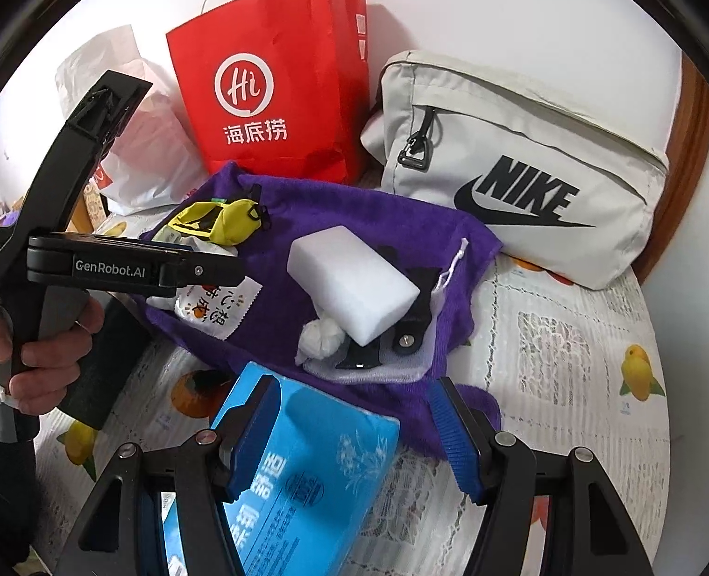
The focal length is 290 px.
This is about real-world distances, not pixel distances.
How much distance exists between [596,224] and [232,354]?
0.328 meters

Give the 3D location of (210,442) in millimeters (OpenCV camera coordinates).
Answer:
(-42, 44, 67)

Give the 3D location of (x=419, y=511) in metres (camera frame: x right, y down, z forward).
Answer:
(0.039, 0.133, 0.131)

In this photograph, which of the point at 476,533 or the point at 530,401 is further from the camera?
the point at 530,401

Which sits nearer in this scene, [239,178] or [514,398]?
[514,398]

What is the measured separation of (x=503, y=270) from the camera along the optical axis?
25.7 cm

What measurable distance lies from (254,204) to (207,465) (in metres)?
0.263

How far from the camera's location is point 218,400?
0.186 meters

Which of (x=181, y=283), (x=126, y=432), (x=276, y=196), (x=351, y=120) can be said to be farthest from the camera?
(x=276, y=196)

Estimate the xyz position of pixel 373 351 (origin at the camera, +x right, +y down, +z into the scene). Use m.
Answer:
(0.013, 0.042, 0.187)

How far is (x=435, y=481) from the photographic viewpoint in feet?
0.469

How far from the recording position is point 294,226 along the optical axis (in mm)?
307

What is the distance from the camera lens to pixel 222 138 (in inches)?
12.56

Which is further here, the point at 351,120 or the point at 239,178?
the point at 239,178

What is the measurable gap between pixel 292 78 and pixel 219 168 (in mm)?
185

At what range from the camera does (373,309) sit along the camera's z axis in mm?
177

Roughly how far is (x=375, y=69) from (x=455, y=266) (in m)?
0.297

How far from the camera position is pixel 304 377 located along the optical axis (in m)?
0.176

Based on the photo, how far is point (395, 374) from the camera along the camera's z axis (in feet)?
0.511

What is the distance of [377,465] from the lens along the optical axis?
107 mm

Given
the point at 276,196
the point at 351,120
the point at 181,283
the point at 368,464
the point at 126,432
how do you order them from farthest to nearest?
1. the point at 276,196
2. the point at 351,120
3. the point at 126,432
4. the point at 181,283
5. the point at 368,464

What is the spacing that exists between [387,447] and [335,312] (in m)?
0.096

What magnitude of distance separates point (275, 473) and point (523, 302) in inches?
9.41
